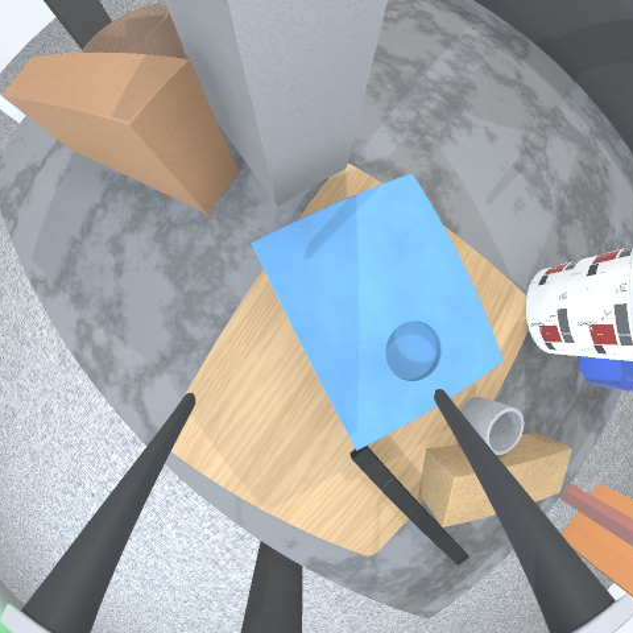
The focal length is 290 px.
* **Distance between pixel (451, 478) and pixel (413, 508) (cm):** 5.8
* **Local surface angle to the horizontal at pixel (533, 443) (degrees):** 90
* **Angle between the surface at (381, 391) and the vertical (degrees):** 90
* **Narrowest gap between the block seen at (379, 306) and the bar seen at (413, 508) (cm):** 1.4
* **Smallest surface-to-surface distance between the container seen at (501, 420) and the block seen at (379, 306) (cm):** 2.7
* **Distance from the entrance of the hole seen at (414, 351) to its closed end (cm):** 0.7
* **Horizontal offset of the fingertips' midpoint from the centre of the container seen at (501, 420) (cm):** 13.2
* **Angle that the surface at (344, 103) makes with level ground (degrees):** 90
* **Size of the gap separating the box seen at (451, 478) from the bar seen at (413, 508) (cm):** 0.5
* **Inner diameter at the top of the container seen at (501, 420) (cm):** 2.8
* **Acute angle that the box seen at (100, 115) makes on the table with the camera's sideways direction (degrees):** 29
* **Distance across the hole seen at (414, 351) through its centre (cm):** 3.4
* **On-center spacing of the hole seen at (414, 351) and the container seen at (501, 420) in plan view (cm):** 8.8
